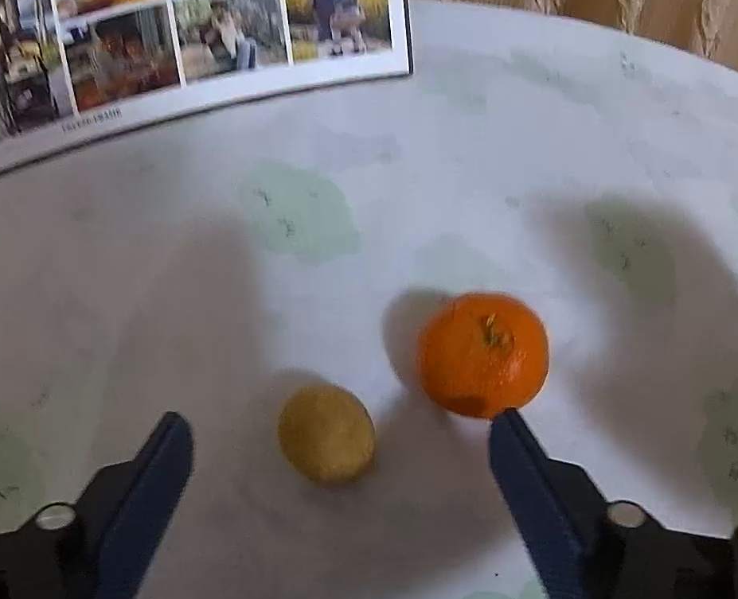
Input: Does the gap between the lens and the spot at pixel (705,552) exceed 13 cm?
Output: no
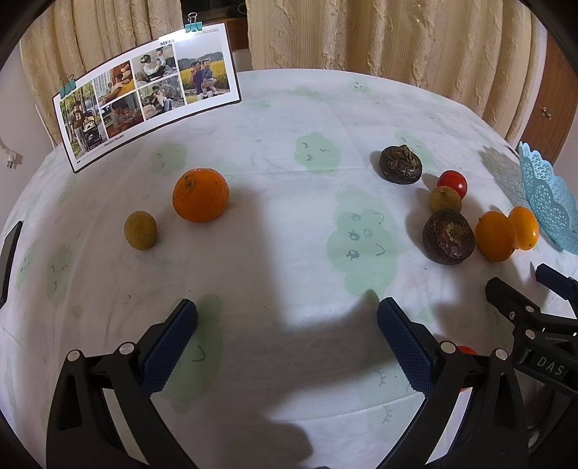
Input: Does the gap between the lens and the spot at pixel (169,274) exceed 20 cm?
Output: no
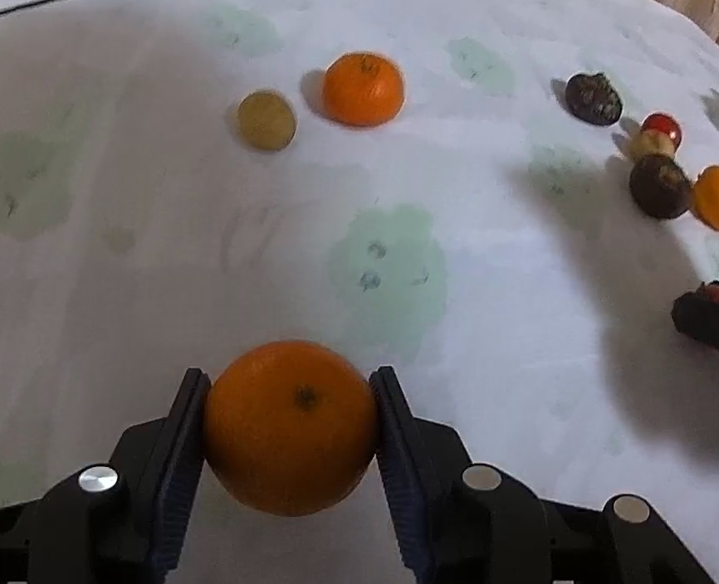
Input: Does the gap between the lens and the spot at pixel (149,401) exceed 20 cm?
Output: no
